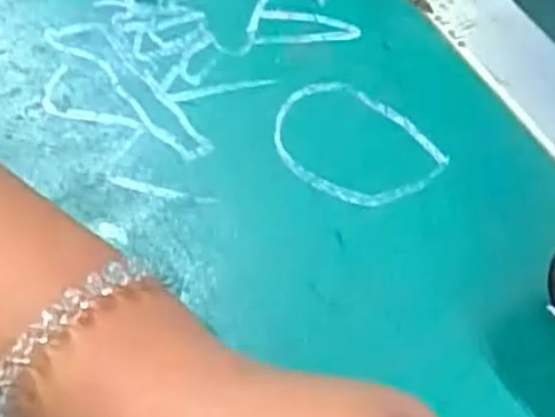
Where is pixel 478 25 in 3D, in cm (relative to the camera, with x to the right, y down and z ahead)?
(9.0, -8.2, 34.6)

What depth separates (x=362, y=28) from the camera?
347 mm

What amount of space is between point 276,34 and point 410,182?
93 mm

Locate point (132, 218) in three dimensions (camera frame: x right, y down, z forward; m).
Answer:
(-0.054, 0.003, 0.312)

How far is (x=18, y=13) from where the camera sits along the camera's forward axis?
365mm

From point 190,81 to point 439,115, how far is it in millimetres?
105

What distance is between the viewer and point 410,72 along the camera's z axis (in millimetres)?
331

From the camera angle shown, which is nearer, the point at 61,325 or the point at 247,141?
the point at 61,325

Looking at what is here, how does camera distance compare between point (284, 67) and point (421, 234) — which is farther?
point (284, 67)

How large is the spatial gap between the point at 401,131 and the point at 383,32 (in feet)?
0.167

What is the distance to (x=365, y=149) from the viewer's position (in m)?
0.316

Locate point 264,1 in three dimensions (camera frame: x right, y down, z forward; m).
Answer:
(-0.005, -0.092, 0.356)

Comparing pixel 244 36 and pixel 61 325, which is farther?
pixel 244 36

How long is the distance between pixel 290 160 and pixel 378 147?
0.035m

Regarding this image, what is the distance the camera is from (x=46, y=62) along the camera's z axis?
35.2 cm

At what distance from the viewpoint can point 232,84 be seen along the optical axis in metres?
0.338

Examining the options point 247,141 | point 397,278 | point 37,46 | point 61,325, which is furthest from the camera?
point 37,46

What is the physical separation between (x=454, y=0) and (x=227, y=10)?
10.2 cm

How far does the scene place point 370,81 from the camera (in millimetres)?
332

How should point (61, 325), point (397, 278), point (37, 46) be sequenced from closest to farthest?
point (61, 325) → point (397, 278) → point (37, 46)

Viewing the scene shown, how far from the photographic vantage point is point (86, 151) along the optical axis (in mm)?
329

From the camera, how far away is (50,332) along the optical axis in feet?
0.742

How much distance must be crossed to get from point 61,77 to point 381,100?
13.4 centimetres
